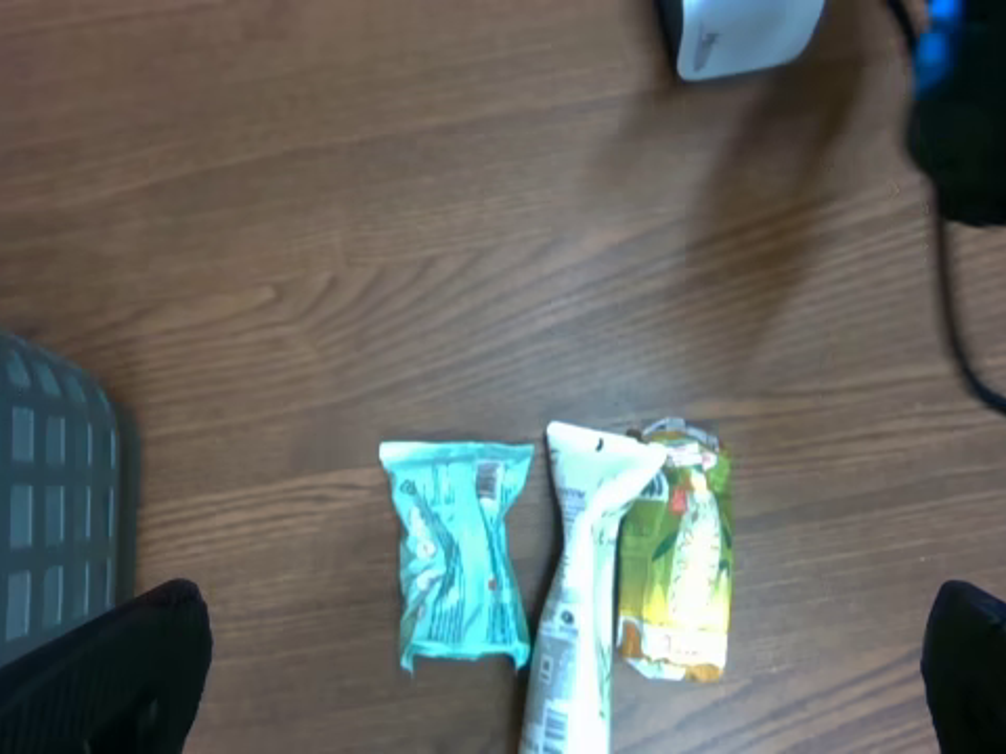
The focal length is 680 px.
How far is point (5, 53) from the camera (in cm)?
45.4
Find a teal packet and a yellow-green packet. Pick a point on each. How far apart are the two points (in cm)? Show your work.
Teal packet: at (455, 480), depth ≈ 37.9 cm
Yellow-green packet: at (673, 606), depth ≈ 35.9 cm
Gap in the image plane ≈ 13.4 cm
Depth gap = 37.9 - 35.9 = 2.0 cm
Distance = √(gap in the image plane² + depth gap²) = √(13.4² + 2.0²) = 13.5 cm
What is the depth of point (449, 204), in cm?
44.0
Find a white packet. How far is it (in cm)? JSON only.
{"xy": [604, 463], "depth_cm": 36.5}
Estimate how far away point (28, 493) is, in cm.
29.1
